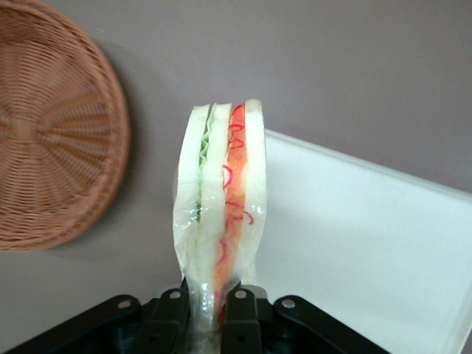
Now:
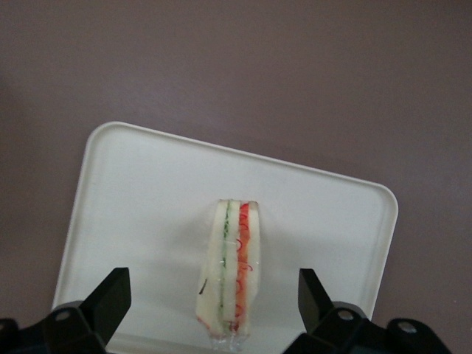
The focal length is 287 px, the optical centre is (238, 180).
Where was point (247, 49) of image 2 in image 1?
[386, 70]
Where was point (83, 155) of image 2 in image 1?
hidden
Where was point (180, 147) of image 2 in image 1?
[313, 157]
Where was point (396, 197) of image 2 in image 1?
out of view
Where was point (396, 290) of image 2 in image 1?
out of view
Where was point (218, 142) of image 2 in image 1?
[348, 155]
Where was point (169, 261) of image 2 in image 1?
[291, 256]
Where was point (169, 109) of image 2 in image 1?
[307, 121]
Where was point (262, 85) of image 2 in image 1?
[395, 104]
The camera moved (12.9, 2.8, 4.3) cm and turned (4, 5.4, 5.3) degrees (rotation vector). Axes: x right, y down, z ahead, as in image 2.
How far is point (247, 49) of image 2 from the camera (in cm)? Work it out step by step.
Same point in image 1: (386, 70)
Lens distortion: small
With the camera's turn undone = (386, 70) rotated by (-4, -5.4, -5.3) degrees = (341, 85)
Parallax in x = 341 - 247 = 94 px
Pixels from centre = 341 - 238 = 103 px
Depth = (focal length * move right - pixels from centre * move ahead) / parallax = (287 * 12.9 - 103 * 4.3) / 94 = (3702.3 - 442.9) / 94 = 3259.4 / 94 = 34.7 cm
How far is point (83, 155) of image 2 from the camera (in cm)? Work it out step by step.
Same point in image 1: hidden, so can't triangulate
Estimated depth ~ 33.3 cm
